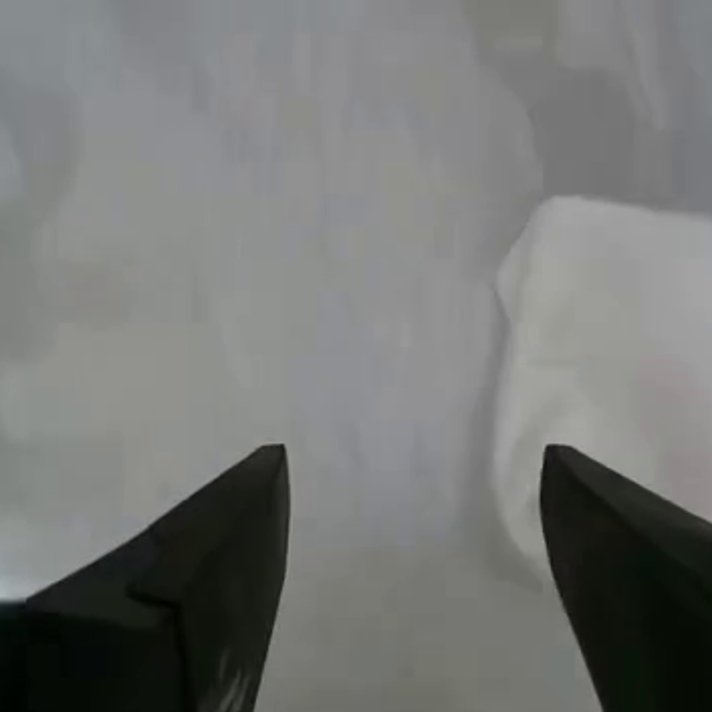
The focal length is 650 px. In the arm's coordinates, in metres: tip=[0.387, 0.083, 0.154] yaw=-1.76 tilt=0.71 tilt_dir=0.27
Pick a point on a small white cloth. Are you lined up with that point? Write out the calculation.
Small white cloth: pixel (686, 366)
Where the gripper would land if lowered straight down: (519, 512)
Offset right in the image ≈ 0.063 m
Offset up in the image ≈ 0.053 m
Image right, in the arm's axes = (cos(yaw), sin(yaw)) = (cos(-1.76), sin(-1.76)) = (-0.188, -0.982)
Image up, in the arm's axes = (-sin(yaw), cos(yaw)) = (0.982, -0.188)
Move = offset right · image right + offset up · image up = 0.063 · (-0.188, -0.982) + 0.053 · (0.982, -0.188) = (0.040, -0.072) m
Goal = tip + move = (0.387, 0.083) + (0.040, -0.072) = (0.427, 0.011) m
Length of the move = √(0.040² + (-0.072)²) = 0.082 m
Lined up (within 0.02 m)? 0.082 ≥ 0.02, so no
